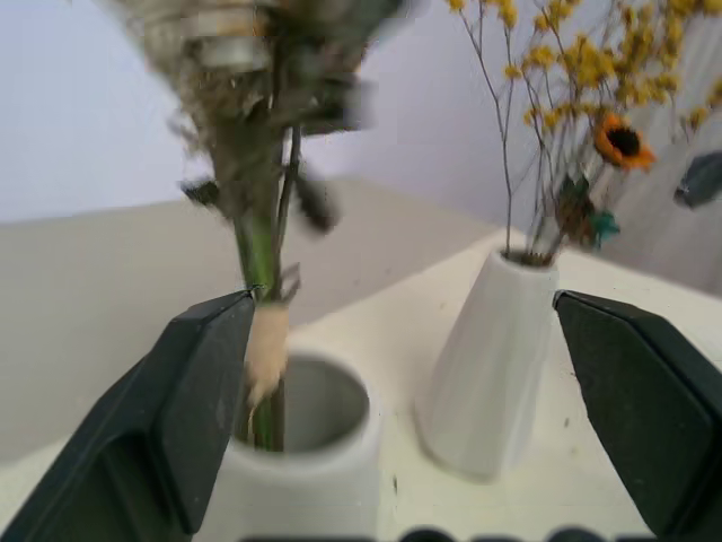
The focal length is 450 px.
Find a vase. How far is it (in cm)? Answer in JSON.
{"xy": [477, 405], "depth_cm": 26.7}
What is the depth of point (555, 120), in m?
0.223
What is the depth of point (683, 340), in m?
0.074
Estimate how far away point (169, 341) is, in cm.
7.3
